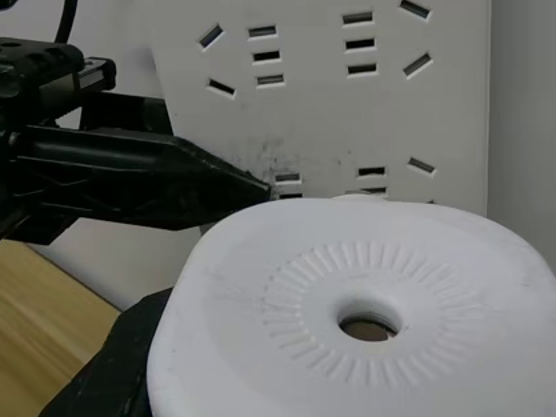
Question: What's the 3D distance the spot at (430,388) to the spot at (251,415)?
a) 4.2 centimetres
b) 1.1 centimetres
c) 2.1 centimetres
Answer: c)

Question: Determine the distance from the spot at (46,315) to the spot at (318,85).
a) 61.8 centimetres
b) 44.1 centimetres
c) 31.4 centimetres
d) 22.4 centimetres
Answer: b)

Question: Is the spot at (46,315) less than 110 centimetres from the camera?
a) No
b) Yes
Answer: b)

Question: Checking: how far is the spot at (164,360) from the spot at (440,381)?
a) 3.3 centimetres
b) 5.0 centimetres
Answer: a)

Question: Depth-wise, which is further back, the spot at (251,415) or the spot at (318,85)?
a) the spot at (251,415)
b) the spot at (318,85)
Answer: b)

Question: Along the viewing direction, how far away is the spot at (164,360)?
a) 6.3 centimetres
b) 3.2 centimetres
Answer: a)

